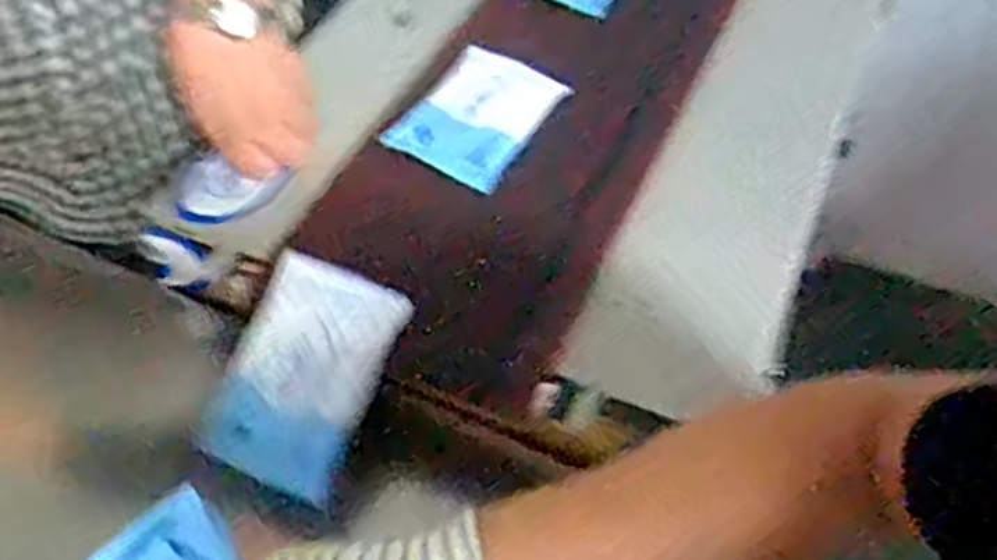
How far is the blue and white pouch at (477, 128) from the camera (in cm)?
72.0
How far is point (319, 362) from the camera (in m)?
0.58
